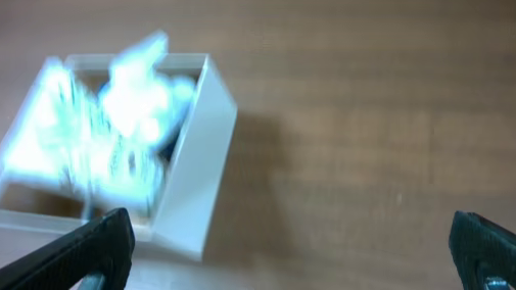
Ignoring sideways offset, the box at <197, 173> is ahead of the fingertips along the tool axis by 20.6 centimetres.
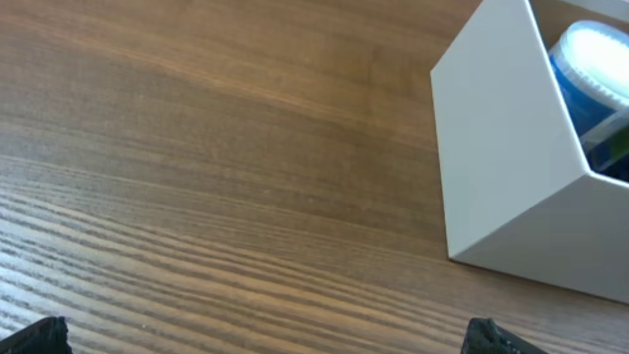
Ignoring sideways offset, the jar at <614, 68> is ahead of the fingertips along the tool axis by 21.2 centimetres.
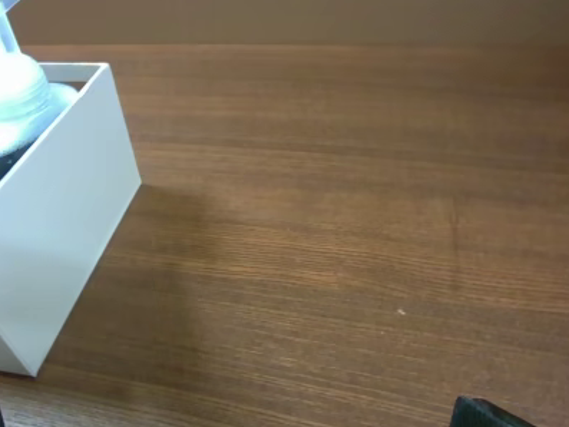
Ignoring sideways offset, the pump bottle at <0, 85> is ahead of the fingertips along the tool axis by 19.4 centimetres.
